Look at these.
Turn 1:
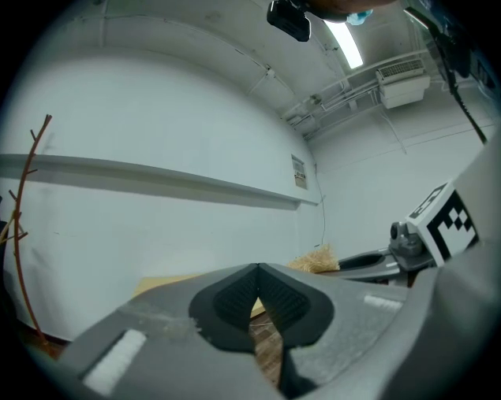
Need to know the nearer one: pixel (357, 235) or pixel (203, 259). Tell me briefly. Pixel (203, 259) is nearer the lens.
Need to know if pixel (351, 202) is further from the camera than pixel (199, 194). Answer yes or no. yes
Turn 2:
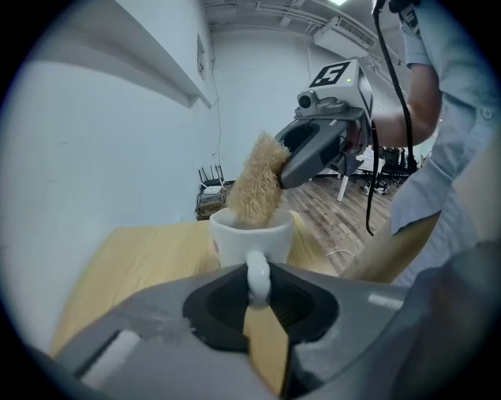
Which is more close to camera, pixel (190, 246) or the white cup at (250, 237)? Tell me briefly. The white cup at (250, 237) is closer to the camera.
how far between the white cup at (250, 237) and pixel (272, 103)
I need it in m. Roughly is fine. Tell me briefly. About 2.4 metres, straight-line.
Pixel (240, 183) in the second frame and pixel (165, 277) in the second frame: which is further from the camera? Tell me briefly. That would be pixel (165, 277) in the second frame.
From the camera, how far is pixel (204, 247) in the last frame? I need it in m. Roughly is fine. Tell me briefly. The camera is 0.2 metres from pixel (204, 247) in the last frame.
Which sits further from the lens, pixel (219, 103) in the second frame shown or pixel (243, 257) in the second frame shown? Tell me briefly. Pixel (219, 103) in the second frame shown, it's more distant.
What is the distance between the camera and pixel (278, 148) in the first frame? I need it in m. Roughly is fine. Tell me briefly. I'd say 1.6 metres.
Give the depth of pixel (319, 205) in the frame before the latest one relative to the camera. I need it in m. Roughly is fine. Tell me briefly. Pixel (319, 205) in the frame before the latest one sits about 2.1 metres away.
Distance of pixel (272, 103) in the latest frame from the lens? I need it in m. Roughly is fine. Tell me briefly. About 1.7 metres from the camera.
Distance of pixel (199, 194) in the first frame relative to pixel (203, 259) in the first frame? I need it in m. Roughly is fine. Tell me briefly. Around 0.5 metres, point to point.
